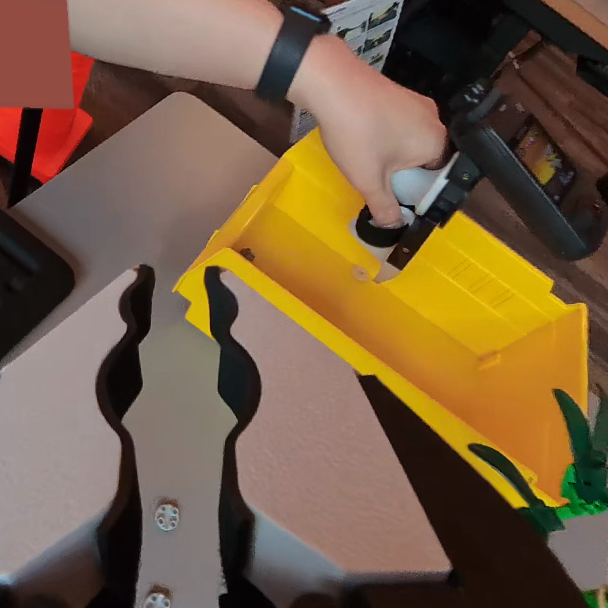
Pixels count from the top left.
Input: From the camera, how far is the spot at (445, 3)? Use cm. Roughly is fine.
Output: 168 cm.
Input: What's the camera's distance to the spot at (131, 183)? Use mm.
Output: 456 mm.
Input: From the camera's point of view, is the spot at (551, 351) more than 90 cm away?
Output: No.
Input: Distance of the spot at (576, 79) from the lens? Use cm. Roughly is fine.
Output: 389 cm.
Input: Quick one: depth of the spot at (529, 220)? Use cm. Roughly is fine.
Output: 38 cm.
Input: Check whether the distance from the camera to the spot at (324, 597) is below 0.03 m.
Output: No.
